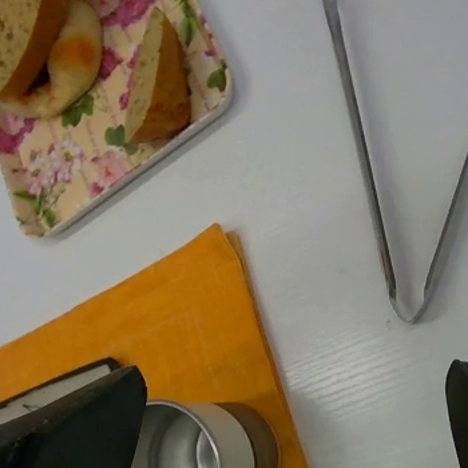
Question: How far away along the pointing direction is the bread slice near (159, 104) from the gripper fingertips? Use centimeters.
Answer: 24.8

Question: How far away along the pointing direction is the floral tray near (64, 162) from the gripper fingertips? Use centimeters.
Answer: 28.4

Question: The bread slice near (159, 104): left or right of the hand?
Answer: left

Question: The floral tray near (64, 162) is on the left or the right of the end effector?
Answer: left

